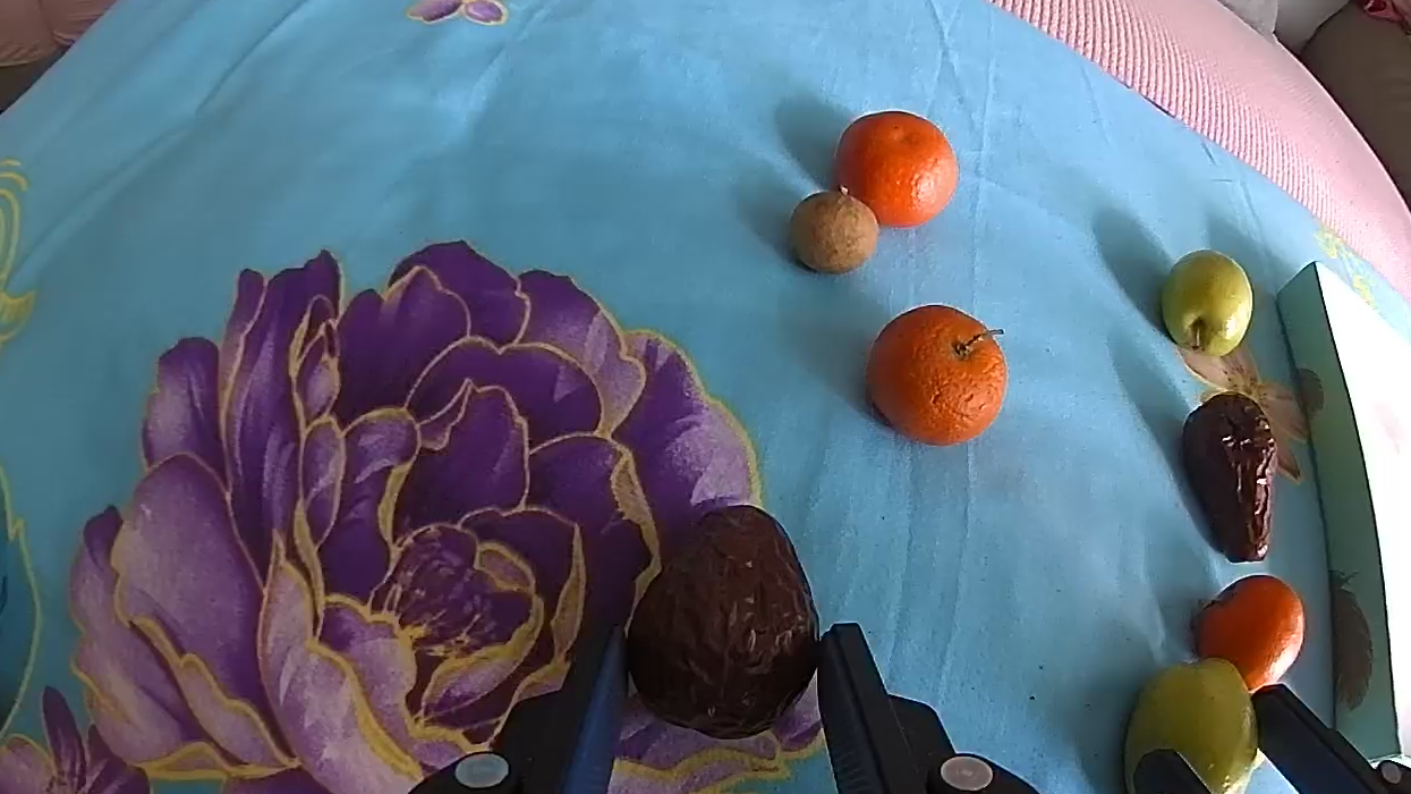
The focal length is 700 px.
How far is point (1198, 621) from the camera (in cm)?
17.1
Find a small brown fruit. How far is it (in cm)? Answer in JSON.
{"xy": [831, 228], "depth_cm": 18.2}
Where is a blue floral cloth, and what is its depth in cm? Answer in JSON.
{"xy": [321, 356], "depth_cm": 14.6}
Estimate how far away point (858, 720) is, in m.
0.092
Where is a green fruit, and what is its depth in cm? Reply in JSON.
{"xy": [1209, 300], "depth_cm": 20.4}
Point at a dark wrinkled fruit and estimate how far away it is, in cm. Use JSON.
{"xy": [724, 627], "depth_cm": 11.7}
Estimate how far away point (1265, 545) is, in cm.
17.3
